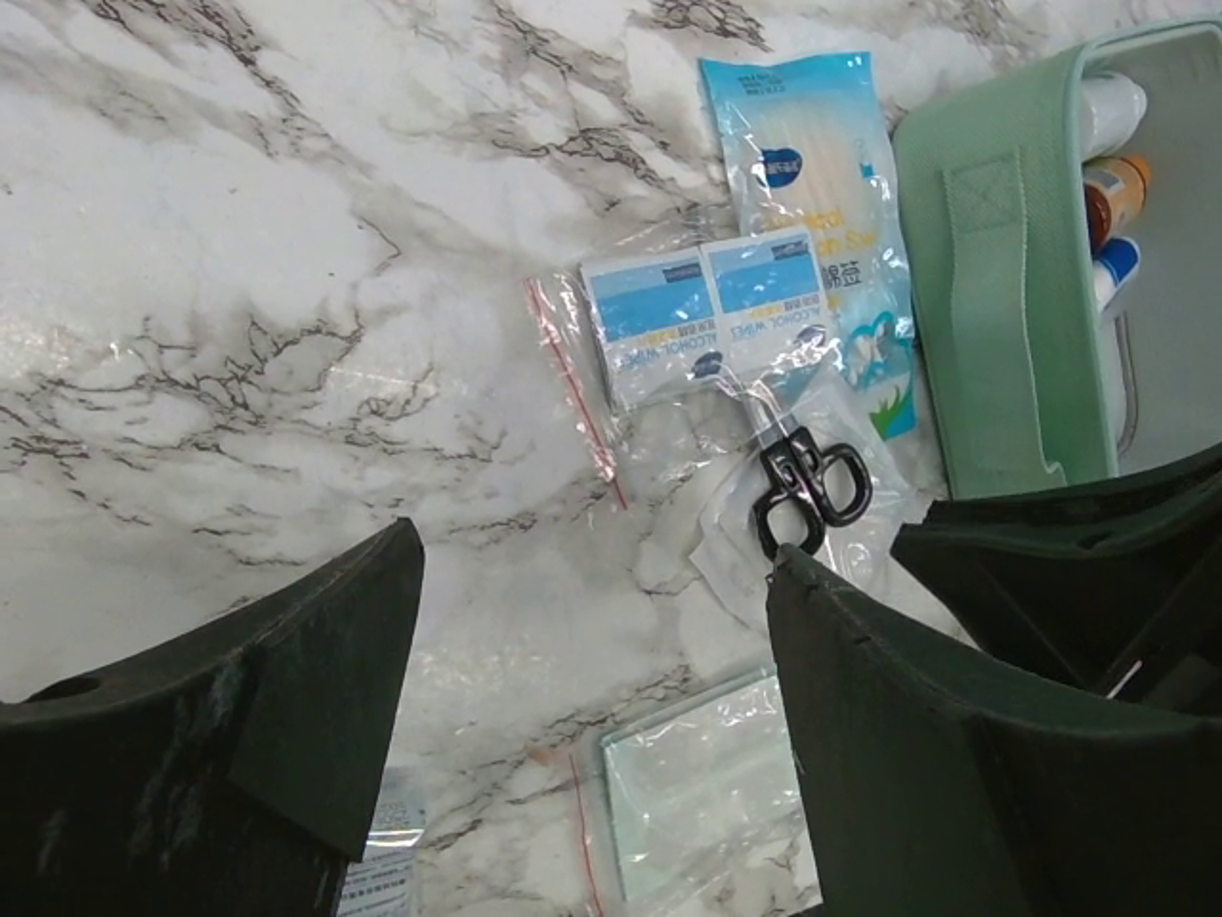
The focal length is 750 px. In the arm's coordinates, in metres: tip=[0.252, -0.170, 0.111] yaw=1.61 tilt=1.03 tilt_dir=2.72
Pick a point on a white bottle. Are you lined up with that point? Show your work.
White bottle: pixel (1114, 100)
Going straight down, the gripper lands at: (405, 531)
Gap right in the image ≈ 0.363 m
Gap up in the image ≈ 0.212 m
Image right, in the arm's axes = (cos(yaw), sin(yaw)) = (cos(1.61), sin(1.61)) = (-0.039, 0.999)
Image up, in the arm's axes = (-sin(yaw), cos(yaw)) = (-0.999, -0.039)
Move = gap right × image right + gap up × image up = 0.363 × (-0.039, 0.999) + 0.212 × (-0.999, -0.039) = (-0.226, 0.354) m
Goal = tip + move = (0.252, -0.170) + (-0.226, 0.354) = (0.026, 0.184) m
Length of the move = √((-0.226)² + 0.354²) = 0.420 m
Lined up (within 0.02 m)? 0.420 ≥ 0.02, so no
